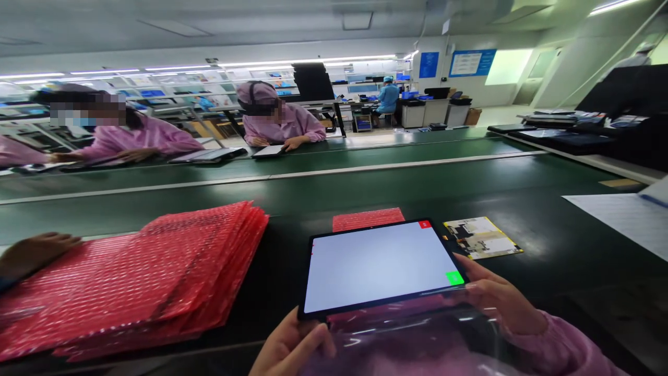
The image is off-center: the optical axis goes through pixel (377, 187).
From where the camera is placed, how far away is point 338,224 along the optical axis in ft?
1.505

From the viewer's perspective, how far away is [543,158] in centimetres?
88.6

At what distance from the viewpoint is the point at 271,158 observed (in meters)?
1.014

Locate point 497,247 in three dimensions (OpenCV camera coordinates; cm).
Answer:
(27.6, 18.2, 38.2)

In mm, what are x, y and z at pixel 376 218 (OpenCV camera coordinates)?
(-2, 115, 472)

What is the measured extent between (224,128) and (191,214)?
514.4 cm

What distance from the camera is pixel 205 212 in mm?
396

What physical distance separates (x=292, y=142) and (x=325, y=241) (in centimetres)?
101.6

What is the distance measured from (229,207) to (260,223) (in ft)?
0.284

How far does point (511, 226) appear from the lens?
3.784 ft

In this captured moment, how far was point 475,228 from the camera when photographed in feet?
1.428

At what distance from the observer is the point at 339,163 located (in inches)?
62.99

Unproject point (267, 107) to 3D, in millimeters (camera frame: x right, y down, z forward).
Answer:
(-667, -645, 1003)

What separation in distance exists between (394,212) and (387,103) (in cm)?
383.6

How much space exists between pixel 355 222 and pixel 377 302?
0.845 feet

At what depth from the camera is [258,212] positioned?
0.437m

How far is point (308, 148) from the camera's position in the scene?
1.158 metres
